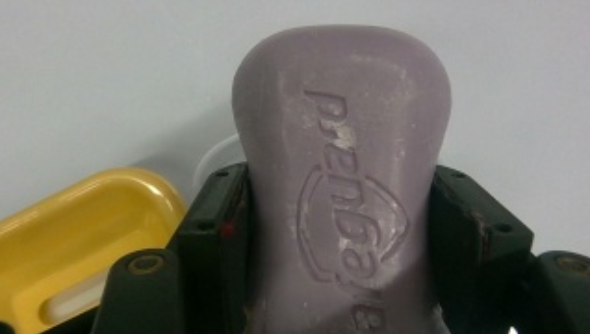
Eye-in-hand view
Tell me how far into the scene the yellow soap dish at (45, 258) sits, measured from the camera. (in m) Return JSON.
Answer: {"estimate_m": 0.150}
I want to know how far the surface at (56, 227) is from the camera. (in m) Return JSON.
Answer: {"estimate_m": 0.142}
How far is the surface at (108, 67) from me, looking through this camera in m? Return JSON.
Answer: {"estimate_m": 0.189}
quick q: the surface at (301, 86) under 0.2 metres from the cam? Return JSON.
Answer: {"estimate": true}
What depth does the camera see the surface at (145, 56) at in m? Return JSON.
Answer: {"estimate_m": 0.191}
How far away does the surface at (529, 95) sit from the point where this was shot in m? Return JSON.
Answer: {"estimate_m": 0.185}
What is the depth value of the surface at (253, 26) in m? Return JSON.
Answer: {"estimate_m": 0.195}
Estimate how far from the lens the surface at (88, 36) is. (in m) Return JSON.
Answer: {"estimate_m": 0.194}
